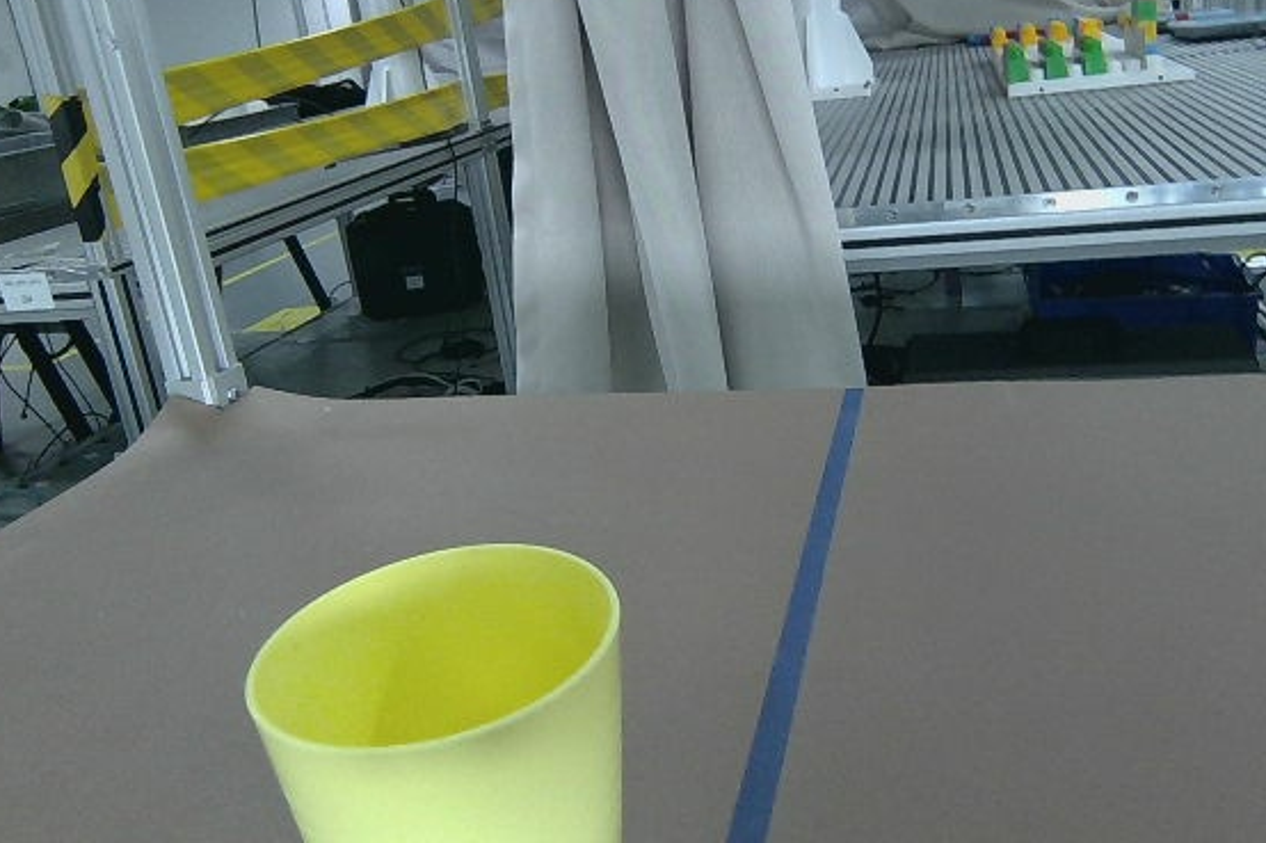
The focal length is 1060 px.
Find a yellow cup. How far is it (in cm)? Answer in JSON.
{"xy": [437, 700], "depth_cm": 26.3}
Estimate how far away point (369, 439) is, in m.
0.578
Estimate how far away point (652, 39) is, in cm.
103.5
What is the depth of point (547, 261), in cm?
111.1
